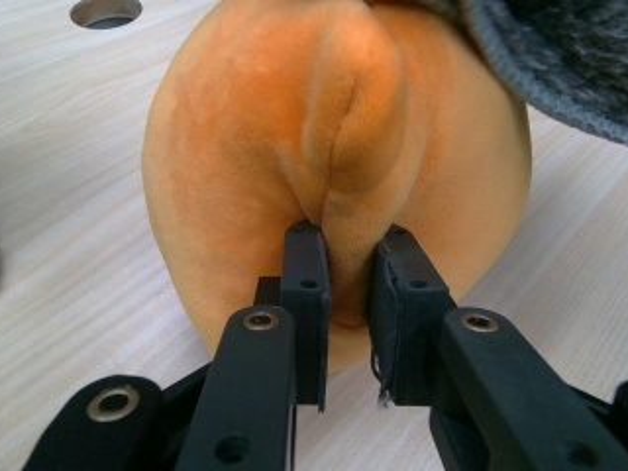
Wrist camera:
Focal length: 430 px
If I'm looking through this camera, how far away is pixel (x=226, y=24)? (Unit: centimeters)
Pixel (x=226, y=24) is at a depth of 8.8 cm.
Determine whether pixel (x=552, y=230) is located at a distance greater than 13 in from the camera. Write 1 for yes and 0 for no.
0
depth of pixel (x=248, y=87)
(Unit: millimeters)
From the viewpoint of this photo, pixel (x=248, y=87) is 83 mm away.
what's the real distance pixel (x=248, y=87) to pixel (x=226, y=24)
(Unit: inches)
The straight-line distance between pixel (x=248, y=87) and pixel (x=226, y=24) is 0.7 in.
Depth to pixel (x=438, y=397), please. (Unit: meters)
The z-distance from the camera to pixel (x=438, y=397) is 0.076 m.
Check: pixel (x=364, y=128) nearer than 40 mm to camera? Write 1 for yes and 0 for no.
0
